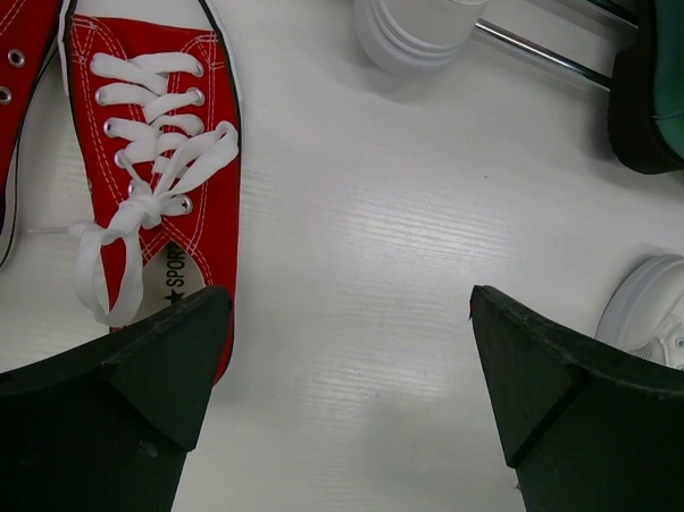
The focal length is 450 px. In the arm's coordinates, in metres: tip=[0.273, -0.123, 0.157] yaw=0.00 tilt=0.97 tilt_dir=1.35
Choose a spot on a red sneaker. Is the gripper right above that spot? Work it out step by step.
Red sneaker: at (144, 55)
Spot straight below the gripper: (290, 280)
Gap right in the image ≈ -0.079 m
Gap up in the image ≈ 0.114 m
Image right, in the arm's axes = (cos(yaw), sin(yaw)) = (cos(0.00), sin(0.00)) = (1.000, 0.000)
Image up, in the arm's axes = (-sin(yaw), cos(yaw)) = (0.000, 1.000)
Move = gap right × image right + gap up × image up = -0.079 × (1.000, 0.000) + 0.114 × (0.000, 1.000) = (-0.079, 0.114) m
Goal = tip + move = (0.273, -0.123) + (-0.079, 0.114) = (0.194, -0.009) m
Distance to move = √((-0.079)² + 0.114²) = 0.139 m
Lined up (within 0.02 m)? 0.139 ≥ 0.02, so no
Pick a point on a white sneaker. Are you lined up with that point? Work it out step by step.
White sneaker: at (660, 316)
Spot straight below the gripper: (290, 280)
Gap right in the image ≈ 0.268 m
Gap up in the image ≈ -0.030 m
Image right, in the arm's axes = (cos(yaw), sin(yaw)) = (cos(0.00), sin(0.00)) = (1.000, 0.000)
Image up, in the arm's axes = (-sin(yaw), cos(yaw)) = (0.000, 1.000)
Move = gap right × image right + gap up × image up = 0.268 × (1.000, 0.000) + (-0.030) × (0.000, 1.000) = (0.268, -0.030) m
Goal = tip + move = (0.273, -0.123) + (0.268, -0.030) = (0.541, -0.153) m
Distance to move = √(0.268² + (-0.030)²) = 0.270 m
Lined up (within 0.02 m)? 0.270 ≥ 0.02, so no
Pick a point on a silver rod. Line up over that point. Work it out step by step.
Silver rod: at (611, 9)
Spot straight below the gripper: (290, 280)
Gap right in the image ≈ 0.236 m
Gap up in the image ≈ 0.202 m
Image right, in the arm's axes = (cos(yaw), sin(yaw)) = (cos(0.00), sin(0.00)) = (1.000, 0.000)
Image up, in the arm's axes = (-sin(yaw), cos(yaw)) = (0.000, 1.000)
Move = gap right × image right + gap up × image up = 0.236 × (1.000, 0.000) + 0.202 × (0.000, 1.000) = (0.236, 0.202) m
Goal = tip + move = (0.273, -0.123) + (0.236, 0.202) = (0.509, 0.079) m
Distance to move = √(0.236² + 0.202²) = 0.311 m
Lined up to begin with (within 0.02 m)? 0.311 ≥ 0.02, so no
